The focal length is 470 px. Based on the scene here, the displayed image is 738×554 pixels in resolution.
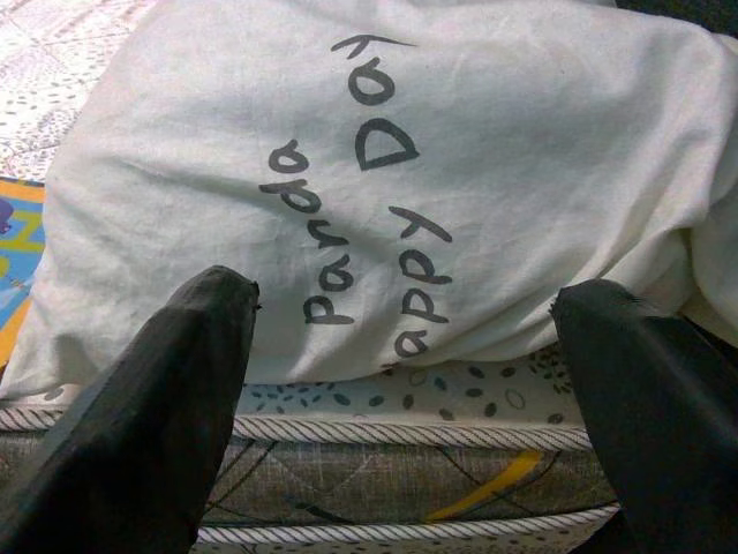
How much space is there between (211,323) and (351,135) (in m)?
0.11

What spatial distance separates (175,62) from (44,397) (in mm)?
160

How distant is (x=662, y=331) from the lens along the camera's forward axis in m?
0.07

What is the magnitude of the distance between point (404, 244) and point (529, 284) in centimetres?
4.8

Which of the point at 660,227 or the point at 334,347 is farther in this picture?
the point at 334,347

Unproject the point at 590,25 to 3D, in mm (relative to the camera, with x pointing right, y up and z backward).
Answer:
(75, 84, -159)

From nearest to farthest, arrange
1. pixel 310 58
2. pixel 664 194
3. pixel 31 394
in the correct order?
pixel 664 194
pixel 310 58
pixel 31 394

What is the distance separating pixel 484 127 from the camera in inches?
6.39

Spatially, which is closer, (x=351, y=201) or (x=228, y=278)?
(x=228, y=278)

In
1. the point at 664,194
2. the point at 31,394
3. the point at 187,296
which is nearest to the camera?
the point at 187,296

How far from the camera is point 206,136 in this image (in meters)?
0.18

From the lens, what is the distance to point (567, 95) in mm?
156

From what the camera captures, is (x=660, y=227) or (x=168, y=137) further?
(x=168, y=137)

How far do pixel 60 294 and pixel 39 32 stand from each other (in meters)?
0.49

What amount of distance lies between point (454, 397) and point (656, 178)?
129 millimetres

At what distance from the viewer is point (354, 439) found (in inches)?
8.68

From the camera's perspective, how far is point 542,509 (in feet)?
0.81

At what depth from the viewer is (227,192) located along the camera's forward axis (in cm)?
18.2

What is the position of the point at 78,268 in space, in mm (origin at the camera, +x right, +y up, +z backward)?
(-126, 2, -205)

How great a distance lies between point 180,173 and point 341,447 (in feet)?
0.46

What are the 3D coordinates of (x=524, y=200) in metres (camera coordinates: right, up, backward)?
(0.055, 0.026, -0.166)

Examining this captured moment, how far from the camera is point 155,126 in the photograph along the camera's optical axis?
19.3 centimetres

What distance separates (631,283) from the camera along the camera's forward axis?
0.16m
